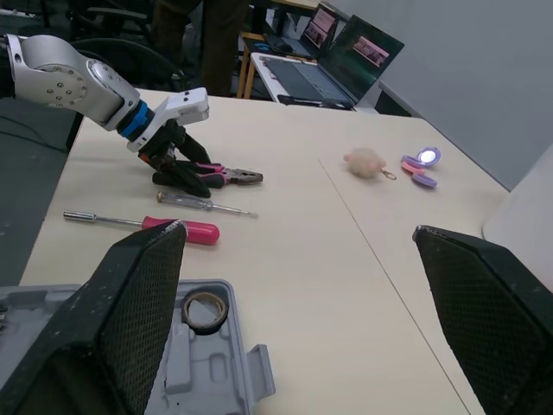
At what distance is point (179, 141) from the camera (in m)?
0.424

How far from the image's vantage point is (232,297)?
0.318 metres

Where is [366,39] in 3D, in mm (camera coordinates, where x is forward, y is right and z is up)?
(1118, 298, 570)

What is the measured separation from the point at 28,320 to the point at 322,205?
1.225ft

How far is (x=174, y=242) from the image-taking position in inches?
3.61

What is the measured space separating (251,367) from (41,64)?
1.124 ft

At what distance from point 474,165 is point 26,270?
805 mm

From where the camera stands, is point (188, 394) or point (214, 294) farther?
point (214, 294)

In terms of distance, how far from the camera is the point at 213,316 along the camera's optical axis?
1.015 ft

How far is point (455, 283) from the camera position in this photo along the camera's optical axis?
8.1cm

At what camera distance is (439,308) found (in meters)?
0.090

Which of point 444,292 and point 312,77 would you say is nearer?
point 444,292

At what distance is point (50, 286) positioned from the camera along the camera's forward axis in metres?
0.287

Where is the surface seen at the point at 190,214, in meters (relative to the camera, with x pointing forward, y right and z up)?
(0.419, -0.108, -0.006)

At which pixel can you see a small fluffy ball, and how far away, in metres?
(368, 161), 0.539 metres

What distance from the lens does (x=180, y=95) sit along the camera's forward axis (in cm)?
42.1

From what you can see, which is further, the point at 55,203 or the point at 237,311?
the point at 55,203
